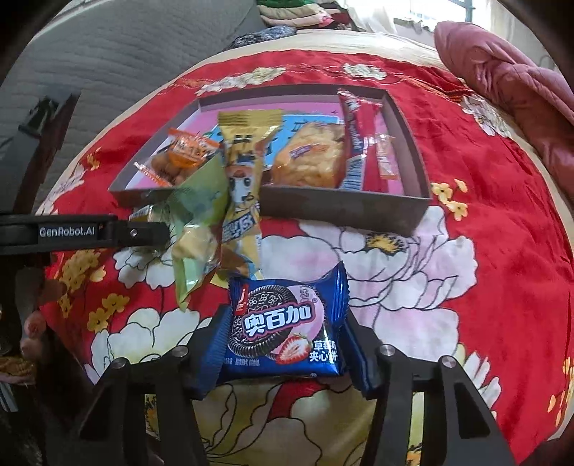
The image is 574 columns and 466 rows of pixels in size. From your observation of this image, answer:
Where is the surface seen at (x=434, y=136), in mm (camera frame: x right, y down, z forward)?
(177, -134, 188)

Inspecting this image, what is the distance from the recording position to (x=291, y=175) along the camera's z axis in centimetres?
14.9

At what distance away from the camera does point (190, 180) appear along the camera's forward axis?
0.144 m

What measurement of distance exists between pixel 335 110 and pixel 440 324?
0.889 feet

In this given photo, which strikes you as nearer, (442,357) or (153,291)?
(442,357)

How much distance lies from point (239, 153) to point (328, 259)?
0.084 metres

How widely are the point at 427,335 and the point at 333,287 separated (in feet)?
0.210

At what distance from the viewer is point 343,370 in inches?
3.47

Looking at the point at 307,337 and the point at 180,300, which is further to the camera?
the point at 180,300

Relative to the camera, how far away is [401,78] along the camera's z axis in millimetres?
288

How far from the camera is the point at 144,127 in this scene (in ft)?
0.997

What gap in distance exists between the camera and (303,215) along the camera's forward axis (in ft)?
0.496

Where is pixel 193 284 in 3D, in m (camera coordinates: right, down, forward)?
(-0.056, 0.020, 0.126)

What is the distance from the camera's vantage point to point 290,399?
0.096 meters

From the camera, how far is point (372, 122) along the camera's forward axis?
0.132 metres

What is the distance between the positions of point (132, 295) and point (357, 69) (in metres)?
0.524

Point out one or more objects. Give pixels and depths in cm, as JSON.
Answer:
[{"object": "yellow packet", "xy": [240, 179], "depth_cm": 10.7}, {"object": "green packet", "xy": [197, 229], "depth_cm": 13.7}, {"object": "blue sandwich-cookie pack", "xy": [283, 326], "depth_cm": 9.9}]

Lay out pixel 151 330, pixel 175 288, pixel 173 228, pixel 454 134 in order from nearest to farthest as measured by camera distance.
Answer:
pixel 151 330
pixel 175 288
pixel 173 228
pixel 454 134
